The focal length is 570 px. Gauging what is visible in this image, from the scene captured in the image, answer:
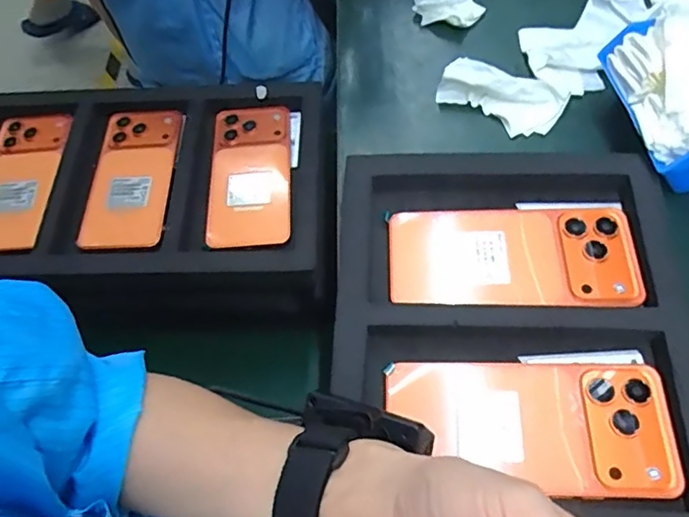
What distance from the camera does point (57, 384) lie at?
0.856 ft

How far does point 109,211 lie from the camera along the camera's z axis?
0.531 metres

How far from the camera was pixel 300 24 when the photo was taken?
0.777 meters

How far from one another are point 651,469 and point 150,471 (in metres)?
0.271

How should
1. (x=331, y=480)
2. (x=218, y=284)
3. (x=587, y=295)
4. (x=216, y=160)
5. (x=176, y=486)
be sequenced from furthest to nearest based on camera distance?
(x=216, y=160)
(x=218, y=284)
(x=587, y=295)
(x=176, y=486)
(x=331, y=480)

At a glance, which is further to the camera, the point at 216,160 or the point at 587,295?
the point at 216,160

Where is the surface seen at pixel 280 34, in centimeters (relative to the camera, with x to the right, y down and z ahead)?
(-8.6, -29.9, 76.2)

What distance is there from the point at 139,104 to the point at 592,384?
19.40 inches

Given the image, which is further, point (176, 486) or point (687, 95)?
point (687, 95)

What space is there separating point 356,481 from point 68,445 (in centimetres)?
14.0

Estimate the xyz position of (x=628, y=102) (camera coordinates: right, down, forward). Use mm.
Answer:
(207, -114, 418)

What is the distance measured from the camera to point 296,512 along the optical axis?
0.826ft

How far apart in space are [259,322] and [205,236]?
4.82 inches

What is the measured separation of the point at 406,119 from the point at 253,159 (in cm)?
16.1

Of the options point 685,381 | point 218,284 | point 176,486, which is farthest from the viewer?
point 218,284

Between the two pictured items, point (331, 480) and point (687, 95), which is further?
point (687, 95)

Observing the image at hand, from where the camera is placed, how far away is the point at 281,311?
22.17 inches

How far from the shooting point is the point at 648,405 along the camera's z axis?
33.3cm

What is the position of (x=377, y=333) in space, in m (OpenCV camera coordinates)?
(0.021, 0.048, 0.366)

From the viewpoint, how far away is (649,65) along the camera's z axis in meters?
0.400

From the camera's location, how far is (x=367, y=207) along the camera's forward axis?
1.363 ft

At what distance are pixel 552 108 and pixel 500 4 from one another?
0.134 meters

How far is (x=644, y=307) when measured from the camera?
357 mm
